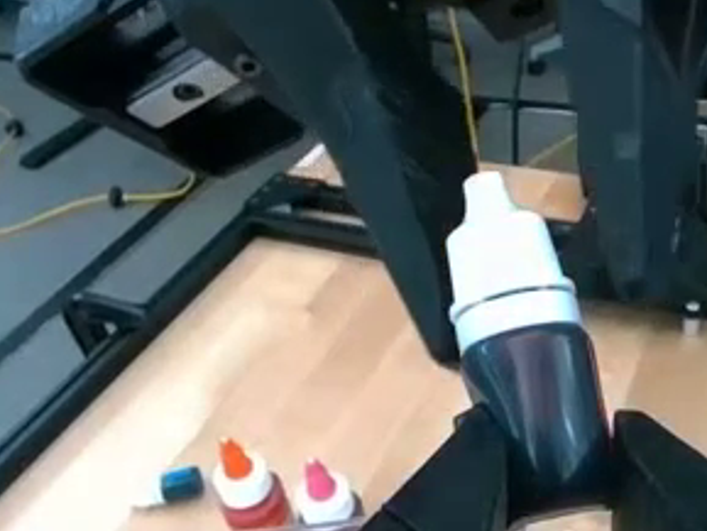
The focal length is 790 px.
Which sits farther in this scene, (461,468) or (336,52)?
(336,52)

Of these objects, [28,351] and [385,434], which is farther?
[28,351]

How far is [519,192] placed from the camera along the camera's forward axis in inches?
30.00

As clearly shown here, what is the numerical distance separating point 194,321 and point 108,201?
7.175 ft

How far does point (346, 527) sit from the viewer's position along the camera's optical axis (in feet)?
1.33

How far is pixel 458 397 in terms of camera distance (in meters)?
0.57

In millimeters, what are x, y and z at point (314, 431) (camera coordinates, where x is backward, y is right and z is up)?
(-573, -27, -119)

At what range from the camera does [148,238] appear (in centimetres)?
255.7

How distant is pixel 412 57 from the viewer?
0.15 m

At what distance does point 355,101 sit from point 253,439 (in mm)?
470

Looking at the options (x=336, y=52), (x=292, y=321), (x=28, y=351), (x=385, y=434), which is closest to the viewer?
(x=336, y=52)

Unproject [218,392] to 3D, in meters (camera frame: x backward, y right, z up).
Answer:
(-0.626, -0.100, -0.098)

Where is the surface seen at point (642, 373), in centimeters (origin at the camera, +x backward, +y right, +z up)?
(-55.5, 21.2, -7.9)

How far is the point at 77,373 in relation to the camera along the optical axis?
2.141 feet

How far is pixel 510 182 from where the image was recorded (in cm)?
78.2

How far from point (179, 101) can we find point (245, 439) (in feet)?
1.41

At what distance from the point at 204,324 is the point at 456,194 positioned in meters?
0.58

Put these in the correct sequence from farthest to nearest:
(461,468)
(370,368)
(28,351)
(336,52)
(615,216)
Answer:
(28,351) > (370,368) > (336,52) > (615,216) > (461,468)

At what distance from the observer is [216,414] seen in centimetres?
60.6

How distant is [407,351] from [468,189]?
0.50 meters

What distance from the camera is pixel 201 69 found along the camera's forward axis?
0.18 meters

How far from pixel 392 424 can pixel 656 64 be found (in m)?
0.47

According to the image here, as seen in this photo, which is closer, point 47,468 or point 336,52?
point 336,52
